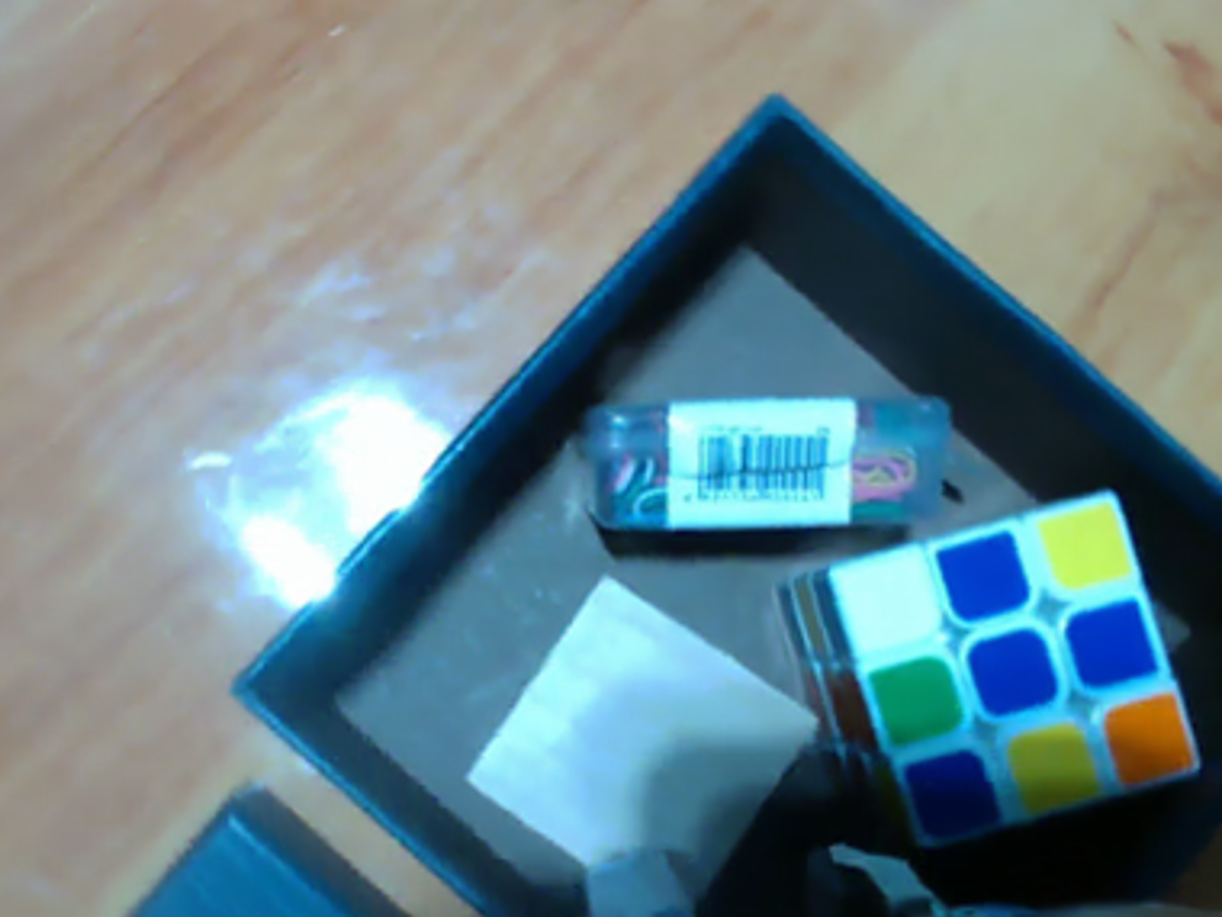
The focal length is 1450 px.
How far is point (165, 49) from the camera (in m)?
0.340
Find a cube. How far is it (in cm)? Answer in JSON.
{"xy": [979, 641], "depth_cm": 27.1}
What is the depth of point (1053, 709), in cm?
27.0
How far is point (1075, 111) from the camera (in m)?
0.336
